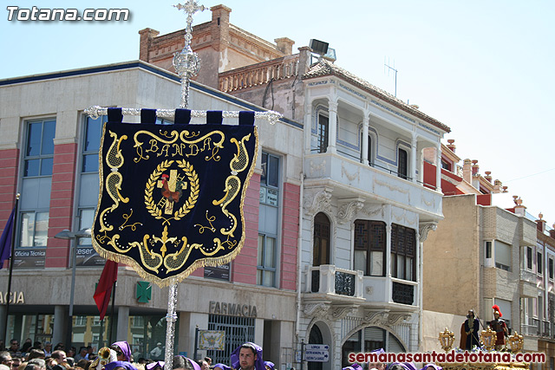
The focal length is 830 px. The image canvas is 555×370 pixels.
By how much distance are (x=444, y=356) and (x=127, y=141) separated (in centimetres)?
661

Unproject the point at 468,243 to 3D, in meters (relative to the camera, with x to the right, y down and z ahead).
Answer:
(8.58, 2.65, 37.25)

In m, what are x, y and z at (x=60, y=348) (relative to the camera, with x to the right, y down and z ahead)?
(-4.95, 3.74, 18.92)

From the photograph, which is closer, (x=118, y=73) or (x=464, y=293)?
(x=118, y=73)

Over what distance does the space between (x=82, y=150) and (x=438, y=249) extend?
20.2m

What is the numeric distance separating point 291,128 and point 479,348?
13914 millimetres

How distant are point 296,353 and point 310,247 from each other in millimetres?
3421

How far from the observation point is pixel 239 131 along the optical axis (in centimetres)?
940

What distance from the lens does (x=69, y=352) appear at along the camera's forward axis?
59.5 feet

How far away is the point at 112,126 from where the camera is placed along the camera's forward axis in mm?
9555

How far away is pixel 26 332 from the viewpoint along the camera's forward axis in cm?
2391

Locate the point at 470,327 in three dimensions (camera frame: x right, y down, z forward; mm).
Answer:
(3603, 2672, 15500)

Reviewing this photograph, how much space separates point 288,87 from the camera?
91.0ft

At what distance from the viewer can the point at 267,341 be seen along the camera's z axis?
26.3 metres

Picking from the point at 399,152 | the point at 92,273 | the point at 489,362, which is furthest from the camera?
the point at 399,152

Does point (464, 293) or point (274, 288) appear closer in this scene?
point (274, 288)

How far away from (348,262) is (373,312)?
1.93 metres

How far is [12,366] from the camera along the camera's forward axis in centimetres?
1186

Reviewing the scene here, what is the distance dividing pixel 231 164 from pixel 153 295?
12.9 meters

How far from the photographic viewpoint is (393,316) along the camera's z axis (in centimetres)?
2950

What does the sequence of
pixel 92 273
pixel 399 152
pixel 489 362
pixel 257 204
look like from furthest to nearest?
pixel 399 152, pixel 257 204, pixel 92 273, pixel 489 362

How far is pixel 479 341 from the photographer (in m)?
15.4

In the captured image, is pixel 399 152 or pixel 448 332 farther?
pixel 399 152
